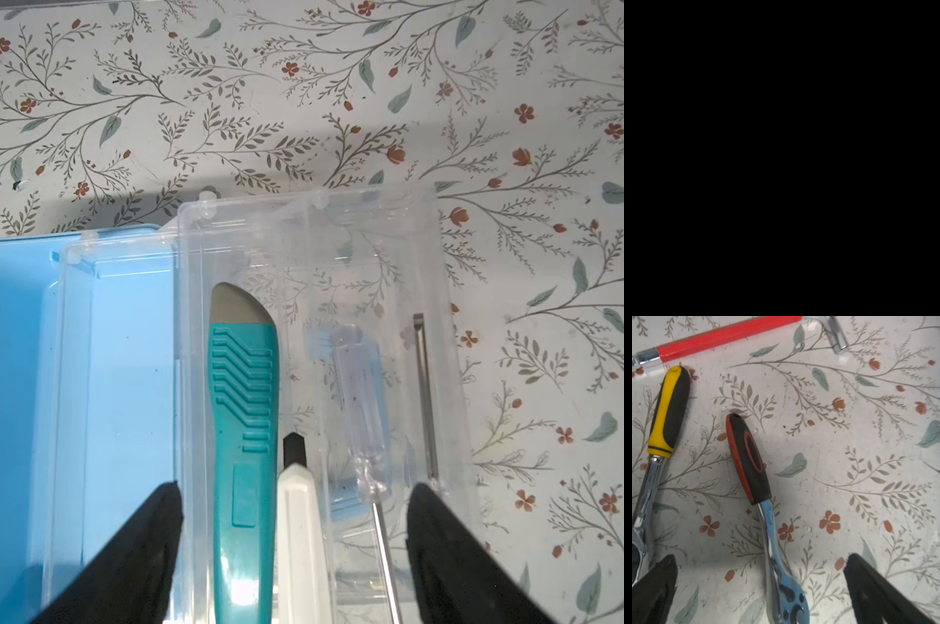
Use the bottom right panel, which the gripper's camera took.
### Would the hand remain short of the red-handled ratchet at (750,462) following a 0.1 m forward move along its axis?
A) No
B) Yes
A

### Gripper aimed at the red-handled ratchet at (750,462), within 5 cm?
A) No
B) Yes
B

